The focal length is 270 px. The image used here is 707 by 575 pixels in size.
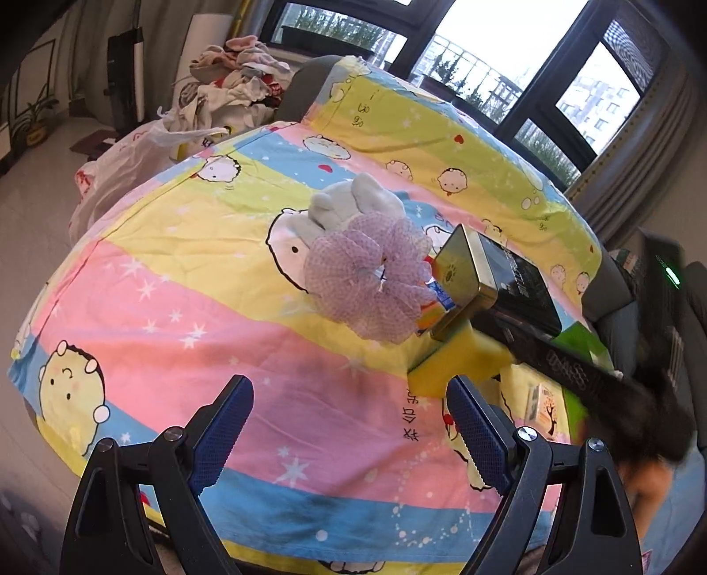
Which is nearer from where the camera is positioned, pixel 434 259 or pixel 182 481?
pixel 182 481

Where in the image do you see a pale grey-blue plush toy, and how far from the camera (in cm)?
[348,205], 25.1 cm

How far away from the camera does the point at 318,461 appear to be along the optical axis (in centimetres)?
16.2

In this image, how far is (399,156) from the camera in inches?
21.32

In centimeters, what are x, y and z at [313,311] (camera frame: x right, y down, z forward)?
(-3.4, 0.7, 24.3)

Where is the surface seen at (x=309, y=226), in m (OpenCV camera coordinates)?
(-0.044, -0.081, 0.278)

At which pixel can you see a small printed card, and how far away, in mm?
[541, 403], 263 mm

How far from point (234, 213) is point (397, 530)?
1.088 feet

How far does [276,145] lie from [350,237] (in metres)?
0.286

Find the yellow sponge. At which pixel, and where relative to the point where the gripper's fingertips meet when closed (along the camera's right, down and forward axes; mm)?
[446, 369], offset (78, 19, 76)

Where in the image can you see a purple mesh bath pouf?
(374, 278)

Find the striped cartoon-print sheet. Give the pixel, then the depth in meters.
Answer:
[176, 319], 0.178 meters

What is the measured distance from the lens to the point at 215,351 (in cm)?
18.0

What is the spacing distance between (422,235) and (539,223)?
57.1cm

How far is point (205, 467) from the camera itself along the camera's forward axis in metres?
0.064

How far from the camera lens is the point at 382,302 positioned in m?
0.219

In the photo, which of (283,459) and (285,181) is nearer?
(283,459)

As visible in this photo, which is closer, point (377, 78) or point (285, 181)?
point (285, 181)

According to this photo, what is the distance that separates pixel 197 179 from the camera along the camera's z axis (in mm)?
270

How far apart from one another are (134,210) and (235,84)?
0.429 meters

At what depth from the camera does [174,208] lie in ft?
0.765

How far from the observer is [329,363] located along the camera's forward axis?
8.68 inches
